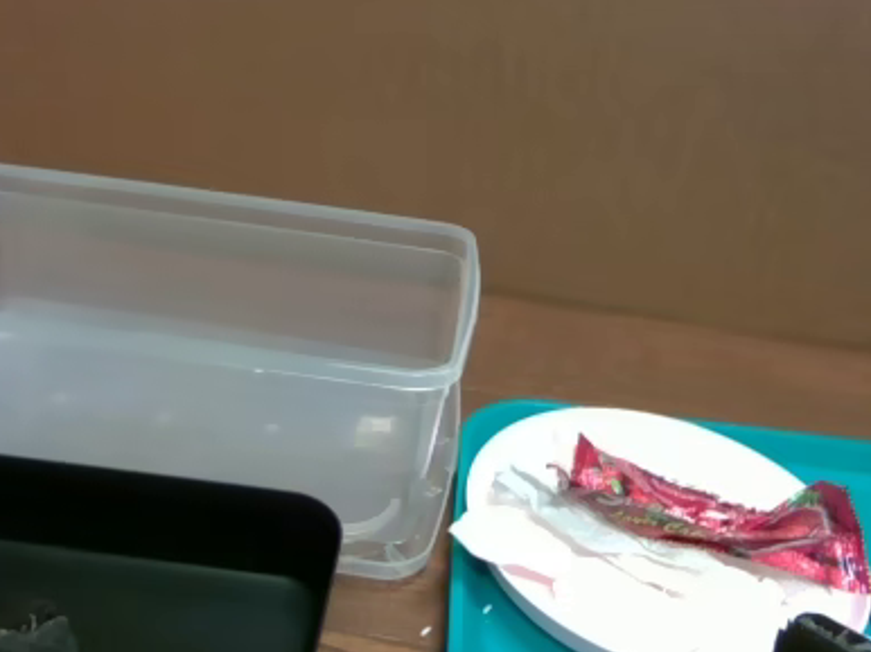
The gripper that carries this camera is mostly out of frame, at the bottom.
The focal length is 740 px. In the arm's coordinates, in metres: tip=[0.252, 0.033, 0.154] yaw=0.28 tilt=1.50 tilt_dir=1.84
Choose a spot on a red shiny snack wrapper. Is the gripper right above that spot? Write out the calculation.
Red shiny snack wrapper: at (799, 538)
Where the gripper would land: below the image
Gap right in the image ~ 0.171 m
Gap up in the image ~ 0.167 m
Image right, in the arm's axes = (cos(yaw), sin(yaw)) = (cos(0.28), sin(0.28)) = (0.961, 0.276)
Image up, in the arm's axes = (-sin(yaw), cos(yaw)) = (-0.276, 0.961)
Move = gap right * image right + gap up * image up = 0.171 * (0.961, 0.276) + 0.167 * (-0.276, 0.961) = (0.118, 0.208) m
Target = tip + move = (0.252, 0.033) + (0.118, 0.208) = (0.370, 0.241) m
Distance to move = sqrt(0.118**2 + 0.208**2) = 0.239 m
Lined up (within 0.02 m)? 0.239 >= 0.02, so no
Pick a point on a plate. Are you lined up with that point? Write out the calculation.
Plate: at (680, 450)
Where the gripper would land: below the image
Gap right in the image ~ 0.162 m
Gap up in the image ~ 0.273 m
Image right, in the arm's axes = (cos(yaw), sin(yaw)) = (cos(0.28), sin(0.28)) = (0.961, 0.276)
Image up, in the arm's axes = (-sin(yaw), cos(yaw)) = (-0.276, 0.961)
Move = gap right * image right + gap up * image up = 0.162 * (0.961, 0.276) + 0.273 * (-0.276, 0.961) = (0.080, 0.307) m
Target = tip + move = (0.252, 0.033) + (0.080, 0.307) = (0.332, 0.340) m
Distance to move = sqrt(0.080**2 + 0.307**2) = 0.317 m
Lined up (within 0.02 m)? 0.317 >= 0.02, so no
